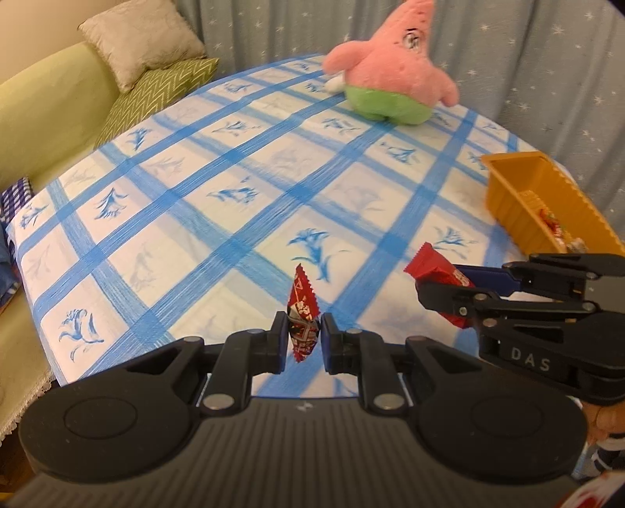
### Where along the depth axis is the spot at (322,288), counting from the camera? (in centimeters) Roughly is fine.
26 centimeters.

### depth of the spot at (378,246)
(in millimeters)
294 millimeters.

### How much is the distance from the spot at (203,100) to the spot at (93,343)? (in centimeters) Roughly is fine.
46 centimeters.

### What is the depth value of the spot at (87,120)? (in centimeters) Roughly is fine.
82 centimeters.

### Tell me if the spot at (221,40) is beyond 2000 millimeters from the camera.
Nope.

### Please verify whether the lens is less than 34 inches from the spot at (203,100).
Yep.

